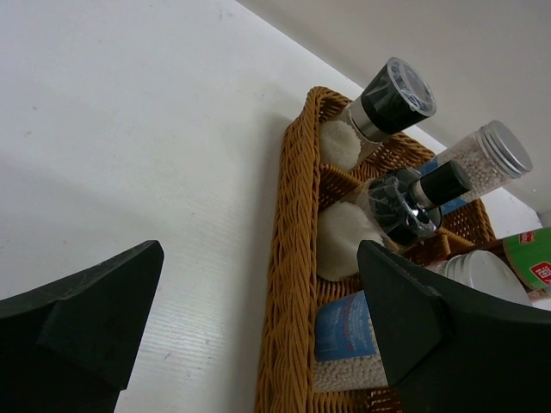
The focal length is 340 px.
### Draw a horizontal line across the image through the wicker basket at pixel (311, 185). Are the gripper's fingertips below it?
Yes

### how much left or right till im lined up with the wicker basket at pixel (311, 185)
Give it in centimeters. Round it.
Right by 4 centimeters

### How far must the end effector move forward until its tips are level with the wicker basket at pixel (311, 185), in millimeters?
110 millimeters

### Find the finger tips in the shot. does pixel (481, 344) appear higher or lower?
Lower

